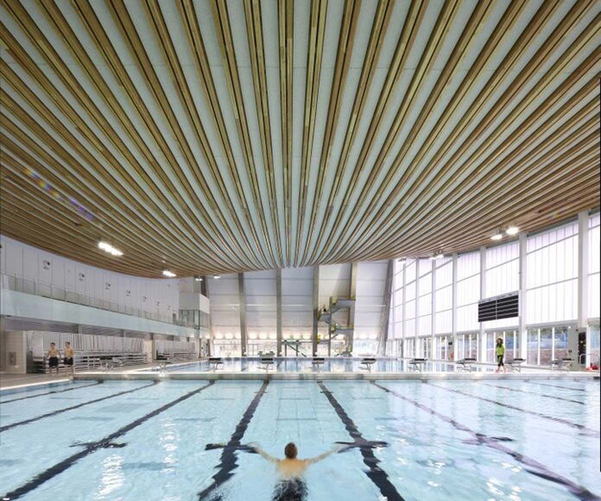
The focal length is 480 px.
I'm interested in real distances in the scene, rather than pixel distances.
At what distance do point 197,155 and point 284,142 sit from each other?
148cm

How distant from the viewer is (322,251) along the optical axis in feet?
59.7

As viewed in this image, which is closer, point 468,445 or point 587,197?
point 468,445

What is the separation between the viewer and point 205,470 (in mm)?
4992

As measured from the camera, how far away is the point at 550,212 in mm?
13516

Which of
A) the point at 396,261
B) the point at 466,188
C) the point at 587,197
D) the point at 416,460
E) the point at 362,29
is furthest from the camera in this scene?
the point at 396,261

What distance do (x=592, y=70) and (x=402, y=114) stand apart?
81.8 inches

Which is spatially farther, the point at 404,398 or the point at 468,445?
the point at 404,398

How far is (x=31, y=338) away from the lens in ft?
51.7

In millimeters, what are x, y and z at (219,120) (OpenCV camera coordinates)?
(-1035, -1657, 6164)

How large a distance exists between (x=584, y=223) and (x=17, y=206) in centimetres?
1569

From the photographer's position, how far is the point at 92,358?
18.0 metres

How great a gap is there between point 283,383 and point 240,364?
11533mm

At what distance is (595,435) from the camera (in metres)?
6.50

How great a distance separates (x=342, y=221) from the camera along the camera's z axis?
12.7 m

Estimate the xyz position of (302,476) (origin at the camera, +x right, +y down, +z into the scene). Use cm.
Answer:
(2, 224, 478)

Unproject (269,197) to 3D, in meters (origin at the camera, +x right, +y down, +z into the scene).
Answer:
(-0.66, -1.12, 10.09)

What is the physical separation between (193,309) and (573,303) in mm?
22470

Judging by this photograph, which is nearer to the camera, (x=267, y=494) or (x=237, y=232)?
(x=267, y=494)

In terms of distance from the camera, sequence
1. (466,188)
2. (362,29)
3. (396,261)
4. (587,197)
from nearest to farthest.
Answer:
(362,29), (466,188), (587,197), (396,261)

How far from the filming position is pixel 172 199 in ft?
32.2

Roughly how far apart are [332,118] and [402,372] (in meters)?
9.99

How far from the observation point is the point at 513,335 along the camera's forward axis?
66.5 ft
